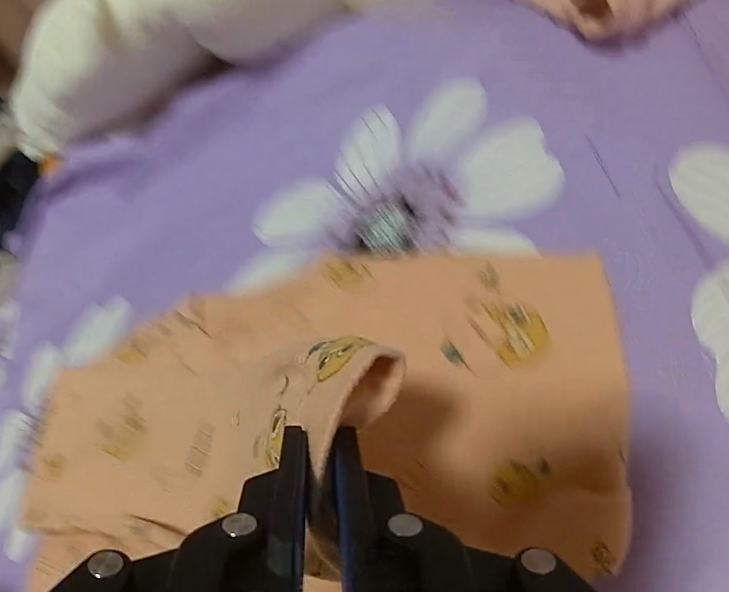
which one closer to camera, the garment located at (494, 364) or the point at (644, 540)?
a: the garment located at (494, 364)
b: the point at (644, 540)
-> b
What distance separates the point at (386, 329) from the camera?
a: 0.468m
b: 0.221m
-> b
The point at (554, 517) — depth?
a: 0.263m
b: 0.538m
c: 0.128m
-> c
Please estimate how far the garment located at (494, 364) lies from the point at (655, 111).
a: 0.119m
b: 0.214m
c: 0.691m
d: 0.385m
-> b
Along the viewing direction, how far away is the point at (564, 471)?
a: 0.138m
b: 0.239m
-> a
